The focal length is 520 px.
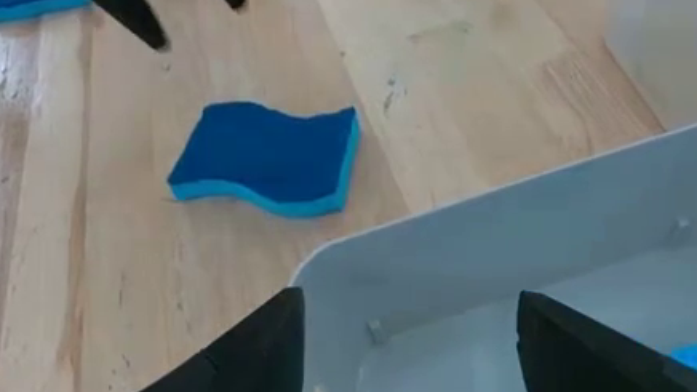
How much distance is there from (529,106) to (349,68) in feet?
0.409

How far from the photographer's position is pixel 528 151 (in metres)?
0.291

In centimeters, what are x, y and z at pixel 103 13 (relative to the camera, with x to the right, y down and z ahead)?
(-21.7, -16.1, 47.2)

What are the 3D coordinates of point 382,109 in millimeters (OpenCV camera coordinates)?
(22, -54, 332)

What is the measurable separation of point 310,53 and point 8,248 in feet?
0.770

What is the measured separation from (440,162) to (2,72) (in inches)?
15.09

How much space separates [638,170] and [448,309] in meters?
0.098

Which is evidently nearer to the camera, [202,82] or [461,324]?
[461,324]

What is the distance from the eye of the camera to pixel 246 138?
1.048 feet

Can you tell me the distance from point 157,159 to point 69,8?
242mm

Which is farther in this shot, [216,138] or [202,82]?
[202,82]

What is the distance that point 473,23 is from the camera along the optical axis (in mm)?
364

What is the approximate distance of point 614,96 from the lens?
0.987 feet

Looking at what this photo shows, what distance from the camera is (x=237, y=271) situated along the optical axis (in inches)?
11.13

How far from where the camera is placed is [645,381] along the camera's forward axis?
0.211 feet

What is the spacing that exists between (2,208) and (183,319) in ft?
0.562

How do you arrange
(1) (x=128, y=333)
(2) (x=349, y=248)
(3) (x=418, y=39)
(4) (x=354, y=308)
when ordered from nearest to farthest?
(2) (x=349, y=248)
(4) (x=354, y=308)
(1) (x=128, y=333)
(3) (x=418, y=39)

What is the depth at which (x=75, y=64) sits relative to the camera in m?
0.432

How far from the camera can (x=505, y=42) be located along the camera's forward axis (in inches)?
13.64

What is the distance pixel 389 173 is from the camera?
11.85 inches

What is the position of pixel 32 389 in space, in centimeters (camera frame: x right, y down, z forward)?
(-16.2, 10.0, 26.5)

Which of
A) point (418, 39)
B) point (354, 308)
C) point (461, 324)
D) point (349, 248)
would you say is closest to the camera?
point (349, 248)
